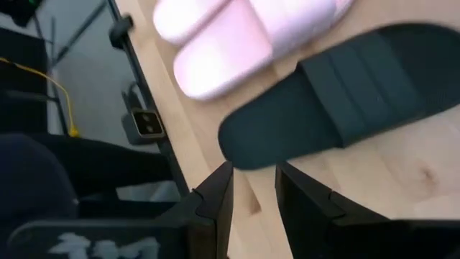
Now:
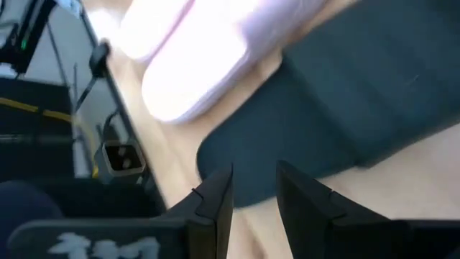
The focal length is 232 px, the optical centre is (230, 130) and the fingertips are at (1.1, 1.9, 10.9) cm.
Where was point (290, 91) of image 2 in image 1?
[299, 90]
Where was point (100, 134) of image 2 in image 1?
[126, 100]
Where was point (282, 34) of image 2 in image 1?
[296, 46]
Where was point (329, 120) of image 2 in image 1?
[326, 115]
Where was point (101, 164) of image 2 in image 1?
[131, 127]
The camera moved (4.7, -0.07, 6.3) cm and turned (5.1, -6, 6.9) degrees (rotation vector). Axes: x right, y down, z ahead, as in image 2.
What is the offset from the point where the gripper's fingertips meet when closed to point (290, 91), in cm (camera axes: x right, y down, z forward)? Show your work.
In image 1: (299, 90)
Lens distortion: small
With the camera's turn undone = (299, 90) rotated by (-5.1, 6, -6.9) degrees = (321, 100)
Shift in x = 321 − 290 = 31 px
Pixels from centre = 321 − 230 = 91 px
Depth = (focal length × move right − pixels from centre × move ahead) / shift = (232 × 4.7 − 91 × 6.3) / 31 = (1090.4 − 573.3) / 31 = 517.1 / 31 = 16.7 cm
Right of the camera = (x − centre x) × depth / focal length = (290 − 230) × 16.7 / 232 = 4.3 cm
Down from the camera = (y − centre y) × depth / focal length = (91 − 130) × 16.7 / 232 = -2.8 cm
From the fingertips = (right, down, depth) − fingertips = (4.3, -2.8, 16.7) − (1.1, 1.9, 10.9) = (3.2, -4.7, 5.8) cm
Between the fingers? no
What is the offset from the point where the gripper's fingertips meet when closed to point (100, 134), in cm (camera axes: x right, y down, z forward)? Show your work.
In image 1: (126, 100)
Lens distortion: small
With the camera's turn undone = (126, 100) rotated by (-5.1, 6, -6.9) degrees = (153, 132)
Shift in x = 153 − 100 = 53 px
Pixels from centre = 153 − 230 = -77 px
Depth = (focal length × move right − pixels from centre × move ahead) / shift = (232 × 4.7 − (-77) × 6.3) / 53 = (1090.4 − (-485.1)) / 53 = 1575.5 / 53 = 29.7 cm
Right of the camera = (x − centre x) × depth / focal length = (100 − 230) × 29.7 / 232 = -16.6 cm
Down from the camera = (y − centre y) × depth / focal length = (134 − 130) × 29.7 / 232 = 0.5 cm
From the fingertips = (right, down, depth) − fingertips = (-16.6, 0.5, 29.7) − (1.1, 1.9, 10.9) = (-17.7, -1.4, 18.8) cm
Between the fingers? no
